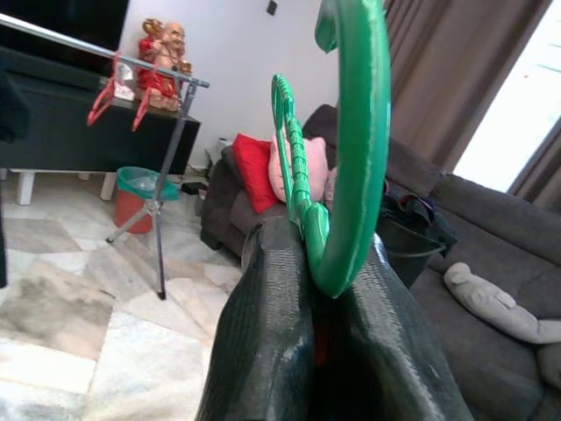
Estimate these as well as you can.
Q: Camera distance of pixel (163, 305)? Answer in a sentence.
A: Its depth is about 130 centimetres.
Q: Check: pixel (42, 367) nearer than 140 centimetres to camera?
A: yes
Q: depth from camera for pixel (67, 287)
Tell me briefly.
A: Roughly 116 centimetres.
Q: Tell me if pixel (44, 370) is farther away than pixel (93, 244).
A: no
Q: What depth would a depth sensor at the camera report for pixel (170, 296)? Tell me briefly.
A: 136 centimetres, roughly.
